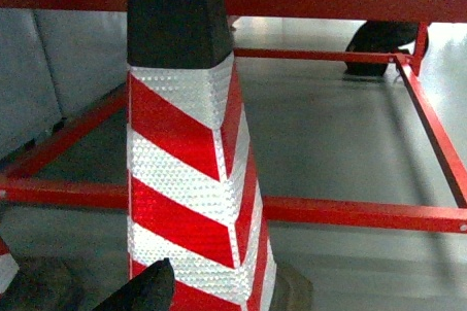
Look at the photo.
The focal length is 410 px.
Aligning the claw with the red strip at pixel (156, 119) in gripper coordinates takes 17.7 centimetres to the left and 11.2 centimetres down.
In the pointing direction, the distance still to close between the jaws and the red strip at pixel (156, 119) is 37.2 centimetres.
